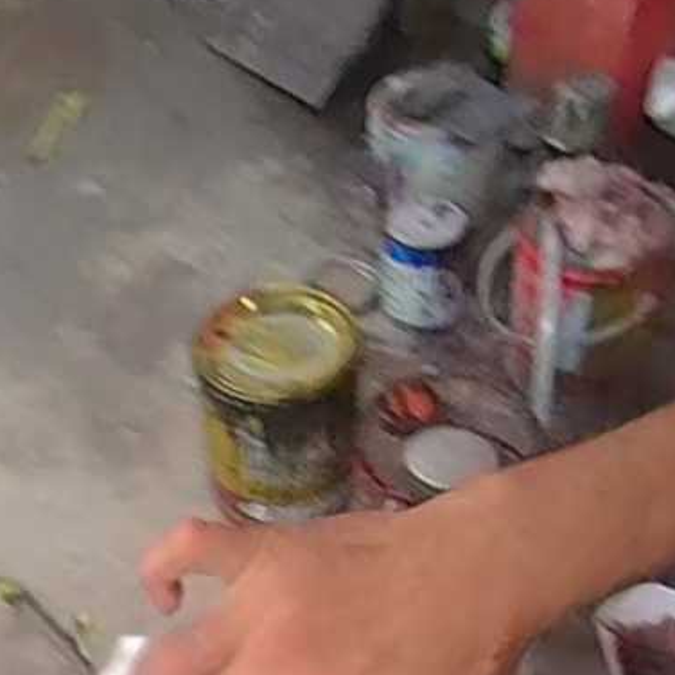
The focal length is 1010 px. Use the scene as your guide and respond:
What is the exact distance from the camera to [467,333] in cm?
124.6

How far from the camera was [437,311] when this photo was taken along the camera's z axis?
1.25 m

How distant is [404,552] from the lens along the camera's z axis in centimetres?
37.0

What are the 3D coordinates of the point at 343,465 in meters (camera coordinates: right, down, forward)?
(0.006, 0.125, 0.976)

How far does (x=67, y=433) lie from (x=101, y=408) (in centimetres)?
4.8

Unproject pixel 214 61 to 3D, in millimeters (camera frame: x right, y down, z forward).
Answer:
(-218, -483, 1800)

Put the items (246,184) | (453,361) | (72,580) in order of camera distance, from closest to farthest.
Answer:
(72,580) < (453,361) < (246,184)

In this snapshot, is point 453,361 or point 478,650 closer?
point 478,650

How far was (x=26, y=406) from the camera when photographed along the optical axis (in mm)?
1163

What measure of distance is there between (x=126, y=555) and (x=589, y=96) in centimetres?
83.1

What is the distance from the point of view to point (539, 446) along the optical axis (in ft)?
2.91

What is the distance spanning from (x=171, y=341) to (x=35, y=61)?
83.5cm

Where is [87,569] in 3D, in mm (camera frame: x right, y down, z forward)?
(-255, 237, 1004)

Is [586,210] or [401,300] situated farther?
[401,300]

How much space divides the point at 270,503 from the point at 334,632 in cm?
66.3

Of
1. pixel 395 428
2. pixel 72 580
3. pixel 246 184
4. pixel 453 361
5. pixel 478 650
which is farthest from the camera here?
pixel 246 184

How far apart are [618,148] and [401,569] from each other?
1172 millimetres

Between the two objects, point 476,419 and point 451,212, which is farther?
point 451,212

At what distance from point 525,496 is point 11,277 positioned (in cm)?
109.1

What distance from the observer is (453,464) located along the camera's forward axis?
2.759 feet

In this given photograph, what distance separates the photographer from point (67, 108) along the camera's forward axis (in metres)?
1.62

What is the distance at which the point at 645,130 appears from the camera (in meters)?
1.42

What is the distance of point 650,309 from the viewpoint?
1067 millimetres
